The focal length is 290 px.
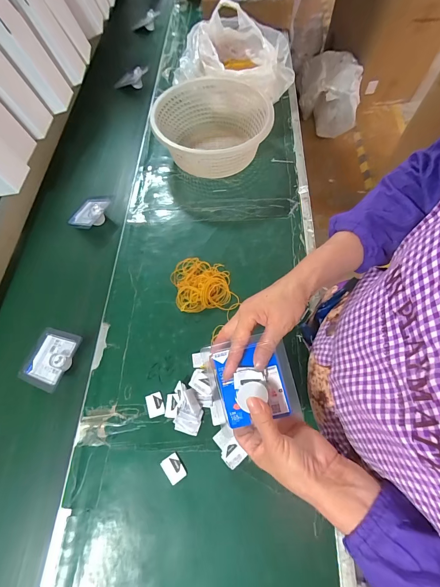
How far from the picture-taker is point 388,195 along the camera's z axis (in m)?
0.341

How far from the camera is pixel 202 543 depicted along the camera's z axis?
40.8 centimetres

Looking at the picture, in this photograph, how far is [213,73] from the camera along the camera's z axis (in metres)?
0.707

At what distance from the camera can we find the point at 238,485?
1.435ft

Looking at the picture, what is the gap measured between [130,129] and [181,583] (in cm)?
115.9

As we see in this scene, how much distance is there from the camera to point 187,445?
1.495 ft

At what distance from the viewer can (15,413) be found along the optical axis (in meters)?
0.724

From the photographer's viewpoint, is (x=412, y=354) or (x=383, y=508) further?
(x=383, y=508)

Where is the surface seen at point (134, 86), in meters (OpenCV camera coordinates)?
(-0.266, -0.647, 0.891)

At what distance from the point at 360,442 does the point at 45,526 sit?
0.696 meters

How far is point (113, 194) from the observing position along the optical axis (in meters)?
1.085

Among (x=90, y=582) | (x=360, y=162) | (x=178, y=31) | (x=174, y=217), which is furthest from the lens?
(x=360, y=162)

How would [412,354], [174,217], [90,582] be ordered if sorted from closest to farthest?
[412,354], [90,582], [174,217]

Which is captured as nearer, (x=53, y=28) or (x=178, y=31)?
(x=53, y=28)

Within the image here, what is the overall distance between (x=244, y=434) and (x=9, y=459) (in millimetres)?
627

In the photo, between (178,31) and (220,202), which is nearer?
(220,202)

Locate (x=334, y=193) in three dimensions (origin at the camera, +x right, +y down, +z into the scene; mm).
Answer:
(697, -608, 1731)

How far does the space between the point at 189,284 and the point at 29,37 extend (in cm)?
66.1

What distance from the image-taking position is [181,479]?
43.5 cm

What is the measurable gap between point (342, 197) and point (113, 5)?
1394 millimetres

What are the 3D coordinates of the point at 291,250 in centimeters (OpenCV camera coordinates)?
(15.2, -9.1, 60.7)

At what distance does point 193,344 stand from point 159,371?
7.8cm

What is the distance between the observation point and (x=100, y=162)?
1001 mm
